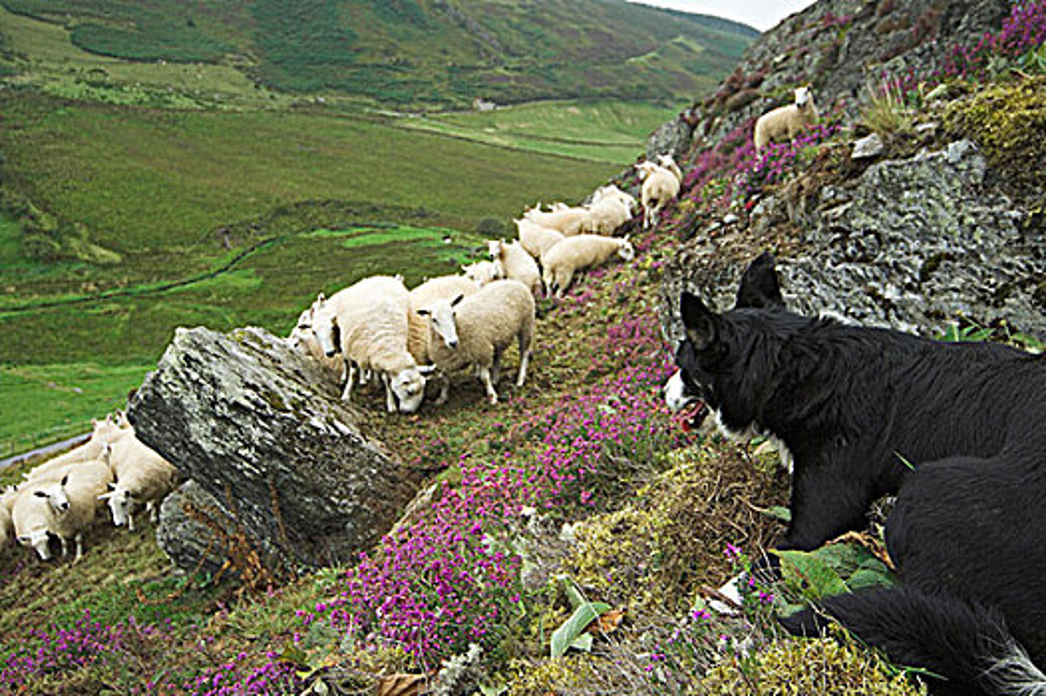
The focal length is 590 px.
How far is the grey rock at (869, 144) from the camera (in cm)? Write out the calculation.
Opposite edges: (852, 147), (884, 147)
Actual span ≈ 32.0 cm
Span in the image = 884 − 852 = 32 px
Distance from the camera = focal length × actual span / span in the image = 590 × 32.0 / 32 = 590.0 cm
